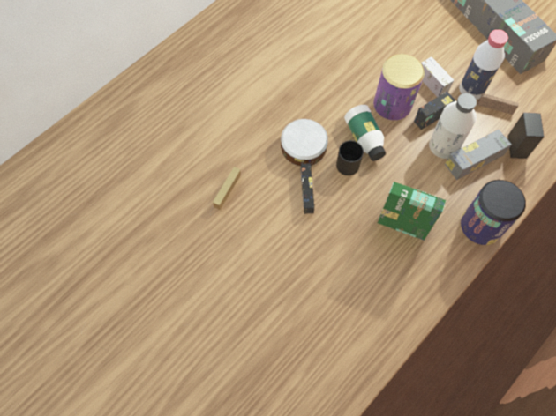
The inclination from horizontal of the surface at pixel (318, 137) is 0 deg.
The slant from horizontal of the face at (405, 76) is 0 deg.
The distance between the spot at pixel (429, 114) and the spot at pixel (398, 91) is 83 mm.
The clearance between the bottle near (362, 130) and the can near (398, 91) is 20 mm.
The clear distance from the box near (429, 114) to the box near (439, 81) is 15 mm.
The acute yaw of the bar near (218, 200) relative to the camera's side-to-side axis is 64 deg.
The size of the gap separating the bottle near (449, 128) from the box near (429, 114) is 21 mm.
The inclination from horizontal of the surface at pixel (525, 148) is 90 deg.
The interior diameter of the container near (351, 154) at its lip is 42 mm.
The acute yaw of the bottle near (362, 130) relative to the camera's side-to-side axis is 69 deg.
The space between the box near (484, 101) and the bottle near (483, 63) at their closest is 5 mm.
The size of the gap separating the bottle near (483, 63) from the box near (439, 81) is 24 mm.
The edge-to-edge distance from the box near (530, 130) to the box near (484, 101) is 47 mm.
